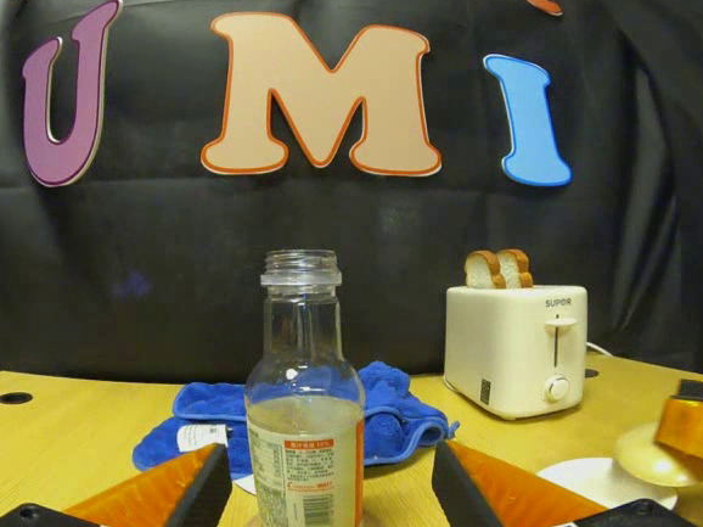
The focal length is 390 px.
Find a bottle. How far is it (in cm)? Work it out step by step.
Location: (301, 387)
Opposite edges: (246, 405), (363, 405)
Size in pixels = 363 - 246 = 117 px
Real size ≈ 5.2 cm
Distance = focal length × real size / size in pixels = 390 × 5.2 / 117 = 17.3 cm
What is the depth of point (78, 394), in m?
0.426
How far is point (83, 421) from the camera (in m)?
0.341
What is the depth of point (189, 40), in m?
0.458
